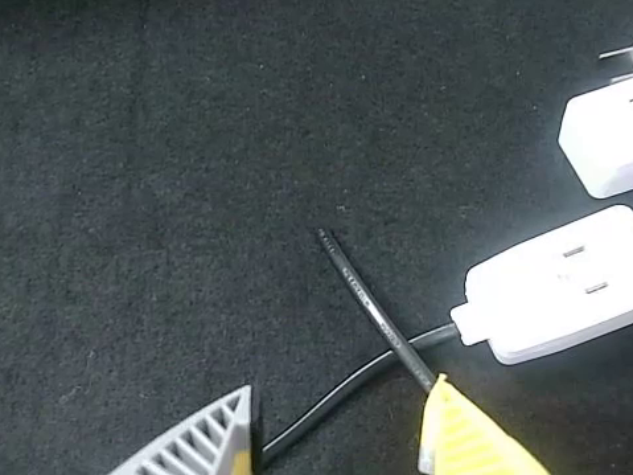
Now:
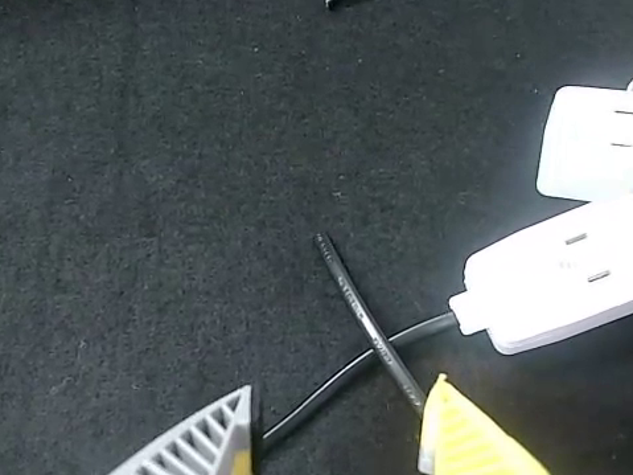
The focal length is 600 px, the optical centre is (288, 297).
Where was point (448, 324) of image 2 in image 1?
[450, 335]
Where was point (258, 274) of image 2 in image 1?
[263, 286]
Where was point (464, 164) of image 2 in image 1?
[465, 179]
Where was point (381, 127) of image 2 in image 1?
[384, 142]
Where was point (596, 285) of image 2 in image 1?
[594, 296]
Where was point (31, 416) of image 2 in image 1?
[40, 424]
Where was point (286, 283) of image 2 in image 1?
[291, 295]
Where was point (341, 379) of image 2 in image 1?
[345, 388]
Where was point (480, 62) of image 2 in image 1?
[480, 80]
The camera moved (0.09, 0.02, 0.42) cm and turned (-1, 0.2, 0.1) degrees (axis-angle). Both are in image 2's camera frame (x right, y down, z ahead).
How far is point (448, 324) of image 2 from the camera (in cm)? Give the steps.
Same point in image 1: (450, 335)
Lens distortion: small
With the camera's turn undone = (450, 335) rotated by (1, -0.2, -0.1) degrees = (448, 324)
Parallax in x = 448 - 448 = 0 px, too small to triangulate
Depth ≈ 17.6 cm
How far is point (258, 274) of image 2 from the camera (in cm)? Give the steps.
Same point in image 1: (263, 286)
Lens distortion: small
With the camera's turn undone = (263, 286) rotated by (1, -0.2, -0.1) degrees = (261, 276)
Parallax in x = 261 - 258 = 3 px, too small to triangulate
Depth ≈ 19.5 cm
